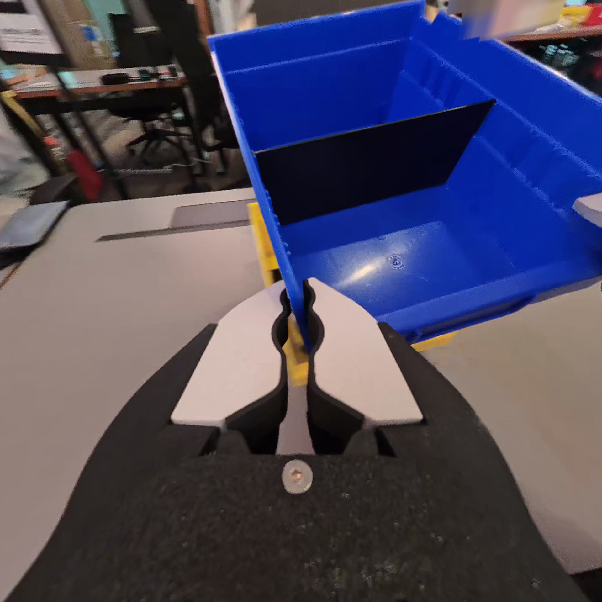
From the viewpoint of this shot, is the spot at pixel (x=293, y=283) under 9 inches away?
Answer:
yes
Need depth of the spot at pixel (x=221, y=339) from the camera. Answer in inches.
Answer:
The depth is 3.4 inches.
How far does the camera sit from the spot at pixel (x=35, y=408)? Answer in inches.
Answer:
I'd estimate 12.5 inches.
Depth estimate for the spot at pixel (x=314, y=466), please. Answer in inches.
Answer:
Estimated at 2.0 inches.
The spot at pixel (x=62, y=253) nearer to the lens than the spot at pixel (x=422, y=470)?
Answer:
no
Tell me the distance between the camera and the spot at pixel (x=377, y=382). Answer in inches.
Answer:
The spot at pixel (x=377, y=382) sits about 2.8 inches away.
